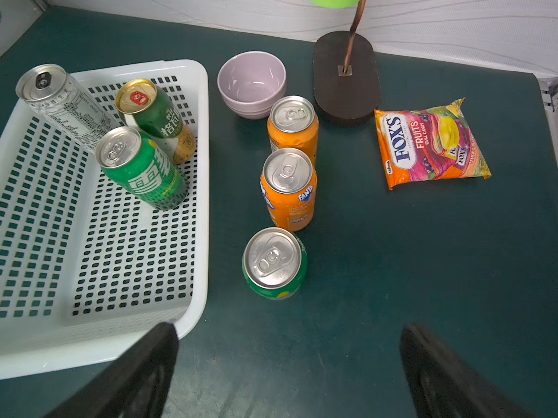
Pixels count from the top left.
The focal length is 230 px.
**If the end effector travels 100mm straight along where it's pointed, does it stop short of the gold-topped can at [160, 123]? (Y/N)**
Y

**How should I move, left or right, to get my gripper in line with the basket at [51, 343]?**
left

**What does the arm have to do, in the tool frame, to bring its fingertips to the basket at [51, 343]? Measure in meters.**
0.229m to the left, then 0.129m down, then 0.085m forward

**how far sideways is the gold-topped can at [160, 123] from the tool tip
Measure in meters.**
0.172m to the left

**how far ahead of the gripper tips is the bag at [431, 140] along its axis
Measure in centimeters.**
around 32.2cm

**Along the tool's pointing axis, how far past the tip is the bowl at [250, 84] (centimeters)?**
around 43.7cm

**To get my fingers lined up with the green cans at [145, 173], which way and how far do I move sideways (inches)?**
6.8in to the left

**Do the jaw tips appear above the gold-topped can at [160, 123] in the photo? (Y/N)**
N

